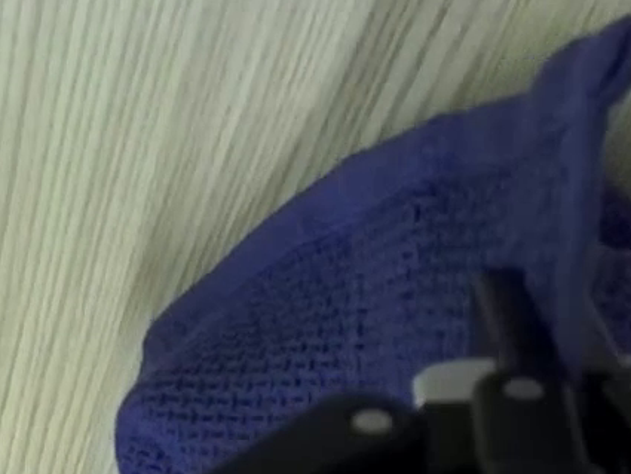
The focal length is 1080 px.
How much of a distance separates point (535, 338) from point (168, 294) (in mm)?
225

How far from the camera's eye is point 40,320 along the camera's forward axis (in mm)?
376

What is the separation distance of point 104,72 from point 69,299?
92 mm

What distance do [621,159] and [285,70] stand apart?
0.091 meters

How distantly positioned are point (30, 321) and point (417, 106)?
0.170m

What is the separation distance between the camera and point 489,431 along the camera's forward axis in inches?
4.45

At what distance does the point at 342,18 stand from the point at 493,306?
144 mm

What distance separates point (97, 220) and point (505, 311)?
0.217m

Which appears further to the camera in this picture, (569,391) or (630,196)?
(630,196)

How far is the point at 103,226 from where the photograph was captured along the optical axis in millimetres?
342

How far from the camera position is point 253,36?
286 millimetres

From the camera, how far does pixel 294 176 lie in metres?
0.309

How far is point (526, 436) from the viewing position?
0.367ft

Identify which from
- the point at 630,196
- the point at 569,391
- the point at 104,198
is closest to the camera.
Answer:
the point at 569,391

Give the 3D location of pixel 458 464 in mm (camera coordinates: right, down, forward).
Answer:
(16, 25, 119)

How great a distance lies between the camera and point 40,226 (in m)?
0.350

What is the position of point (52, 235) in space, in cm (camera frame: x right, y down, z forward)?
(-8.5, -0.1, 35.1)

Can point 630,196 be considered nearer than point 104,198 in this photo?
Yes

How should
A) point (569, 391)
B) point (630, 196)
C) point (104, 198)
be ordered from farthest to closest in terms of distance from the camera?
1. point (104, 198)
2. point (630, 196)
3. point (569, 391)

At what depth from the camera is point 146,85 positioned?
1.004 ft

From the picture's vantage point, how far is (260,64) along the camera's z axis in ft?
0.955

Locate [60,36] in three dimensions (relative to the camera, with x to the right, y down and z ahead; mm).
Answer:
(-72, -56, 304)
